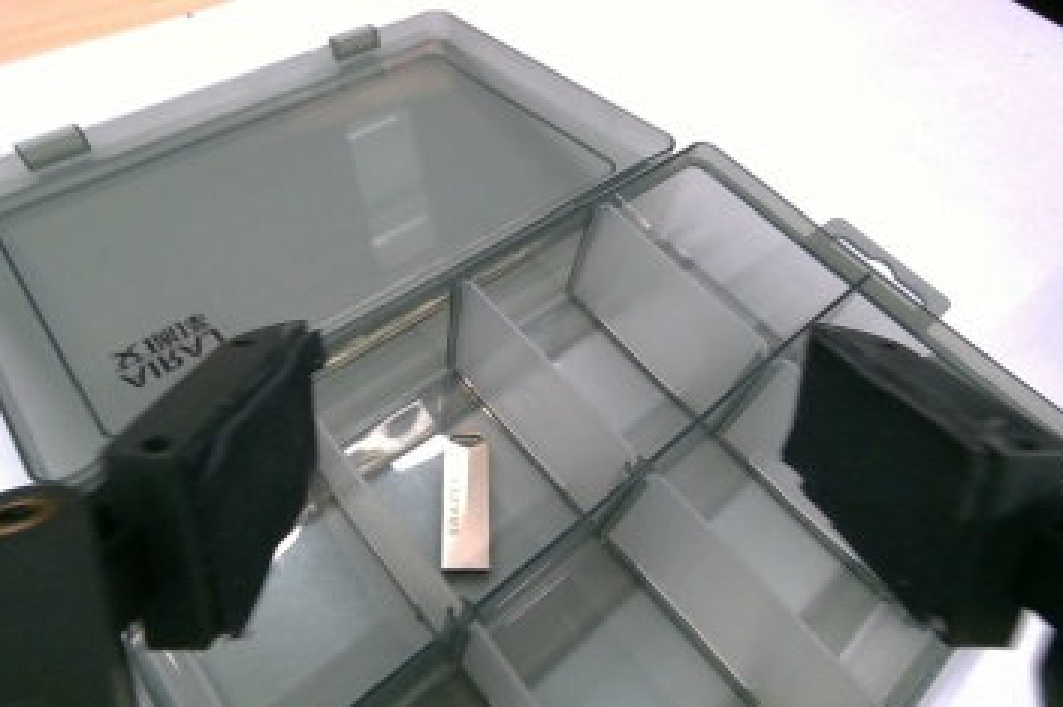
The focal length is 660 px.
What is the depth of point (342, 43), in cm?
25.8
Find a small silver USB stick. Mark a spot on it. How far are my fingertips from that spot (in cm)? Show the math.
Where the fingertips would meet: at (572, 374), depth: about 11.2 cm
Small silver USB stick: at (469, 503), depth: about 17.2 cm
Ahead = object depth - fingertip depth = 17.2 - 11.2 = 6.0 cm
Right of the fingertips: about -2.1 cm
Down from the fingertips: about 3.5 cm
Total distance = sqrt(ahead^2 + right^2 + down^2) = sqrt(6.0^2 + (-2.1)^2 + 3.5^2) = 7.3 cm
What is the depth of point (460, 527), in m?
0.167
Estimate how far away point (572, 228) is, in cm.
18.8
